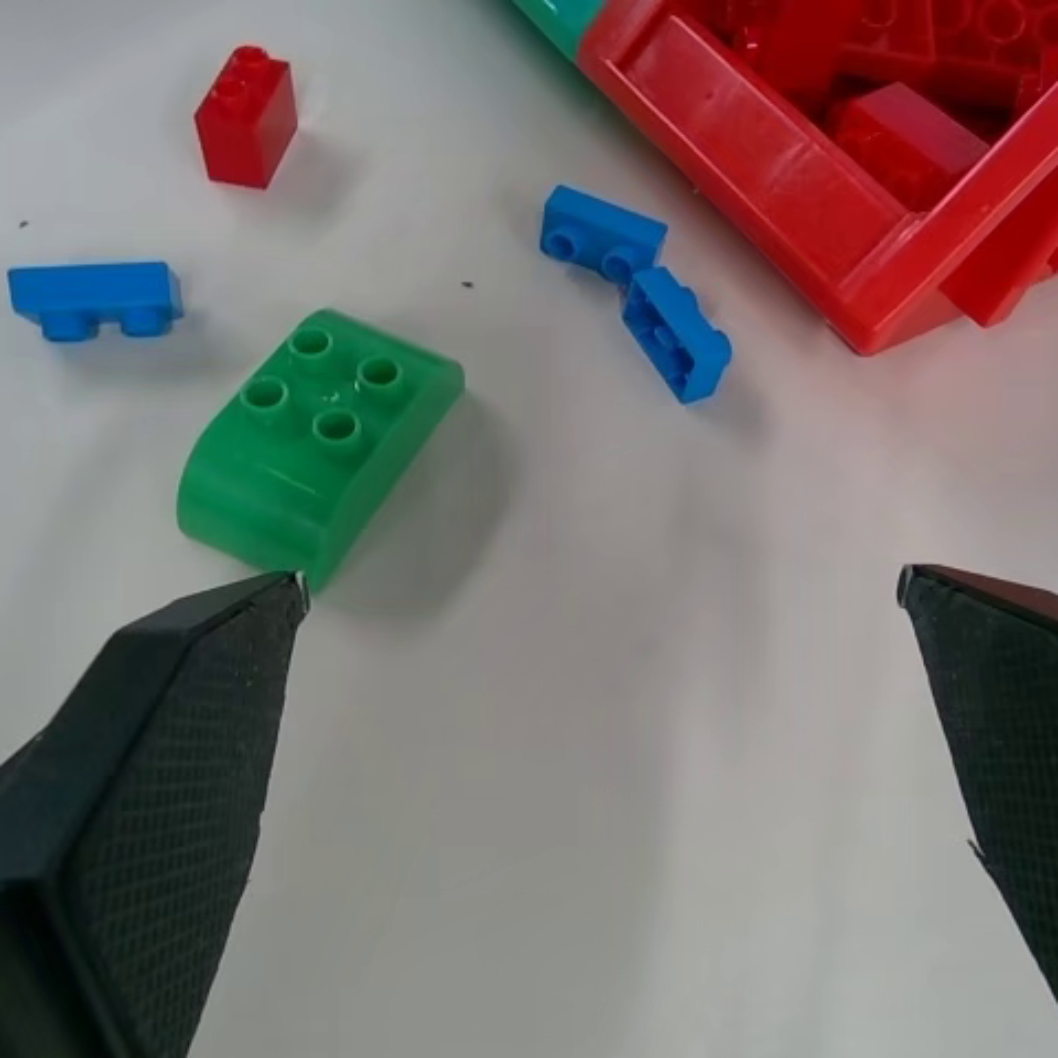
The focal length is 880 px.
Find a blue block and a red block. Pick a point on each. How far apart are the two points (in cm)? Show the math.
Blue block: at (67, 298), depth ≈ 19.0 cm
Red block: at (243, 120), depth ≈ 22.3 cm
Offset across the image ≈ 6.1 cm
Depth offset = 22.3 - 19.0 = 3.3 cm
Total distance = √(offset across the image² + depth offset²) = √(6.1² + 3.3²) = 6.9 cm
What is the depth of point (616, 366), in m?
0.216
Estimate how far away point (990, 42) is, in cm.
24.1
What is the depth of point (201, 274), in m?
0.221
